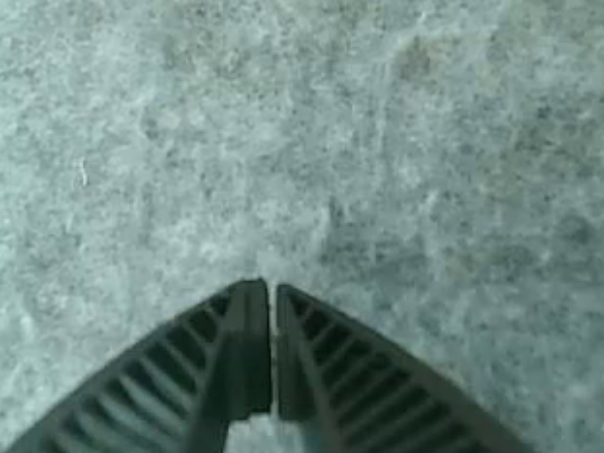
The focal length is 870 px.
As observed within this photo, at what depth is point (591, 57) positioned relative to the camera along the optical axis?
0.513ft

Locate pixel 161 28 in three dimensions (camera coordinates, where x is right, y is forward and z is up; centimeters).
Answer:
(-2.8, 17.3, 4.0)

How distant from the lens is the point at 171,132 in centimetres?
16.8

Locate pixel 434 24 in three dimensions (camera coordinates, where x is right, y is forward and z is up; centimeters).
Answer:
(2.5, 16.3, 3.8)

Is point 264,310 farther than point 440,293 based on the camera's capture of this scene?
No

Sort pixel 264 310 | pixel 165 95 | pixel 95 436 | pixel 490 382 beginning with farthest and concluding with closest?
pixel 165 95 > pixel 490 382 > pixel 264 310 > pixel 95 436

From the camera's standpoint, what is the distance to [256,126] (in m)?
0.165

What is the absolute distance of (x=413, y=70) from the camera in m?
0.162

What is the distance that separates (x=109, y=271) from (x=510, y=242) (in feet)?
0.240

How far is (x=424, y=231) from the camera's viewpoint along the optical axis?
0.508 ft

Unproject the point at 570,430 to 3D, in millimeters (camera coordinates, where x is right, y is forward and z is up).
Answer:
(43, 144, -33)

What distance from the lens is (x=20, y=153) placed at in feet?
0.566

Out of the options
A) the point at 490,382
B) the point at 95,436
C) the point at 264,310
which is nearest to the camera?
the point at 95,436

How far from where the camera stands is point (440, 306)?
0.497 ft

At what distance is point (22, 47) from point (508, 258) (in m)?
0.105

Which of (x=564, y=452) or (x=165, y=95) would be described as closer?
(x=564, y=452)

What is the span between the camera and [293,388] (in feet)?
0.392

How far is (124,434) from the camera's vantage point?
100 millimetres

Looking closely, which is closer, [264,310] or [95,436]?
[95,436]

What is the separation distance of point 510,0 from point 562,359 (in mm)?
66

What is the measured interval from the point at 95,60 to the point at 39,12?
0.017 meters
